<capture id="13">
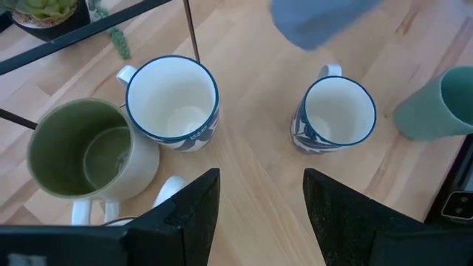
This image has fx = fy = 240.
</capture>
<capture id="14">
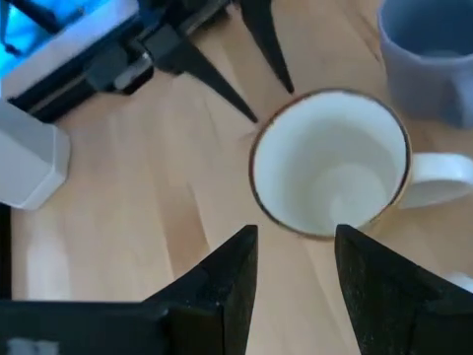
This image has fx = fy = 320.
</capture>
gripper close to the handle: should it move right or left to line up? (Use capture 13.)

Right

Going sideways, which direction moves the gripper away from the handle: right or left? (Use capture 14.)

Left

